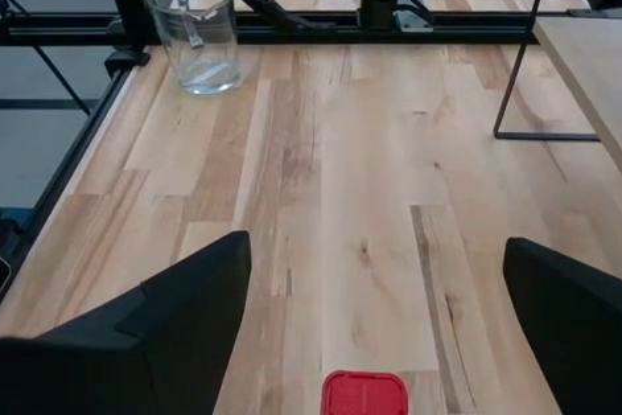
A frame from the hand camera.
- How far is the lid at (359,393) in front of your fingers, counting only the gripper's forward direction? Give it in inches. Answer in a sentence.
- Projected onto the approach axis, the distance from the fingertips to the lid at (359,393) comes to 3.4 inches.
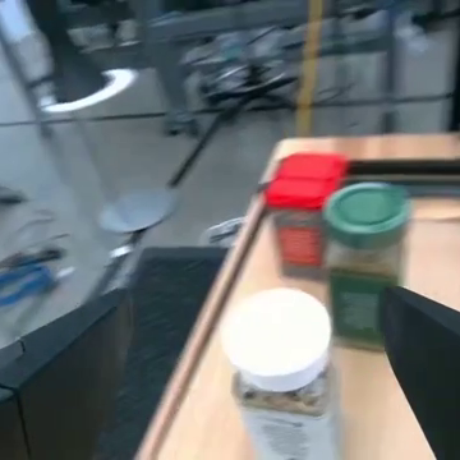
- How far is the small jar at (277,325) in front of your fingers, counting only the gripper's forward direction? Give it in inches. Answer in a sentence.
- Projected onto the approach axis, the distance from the fingertips to the small jar at (277,325) comes to 2.2 inches.
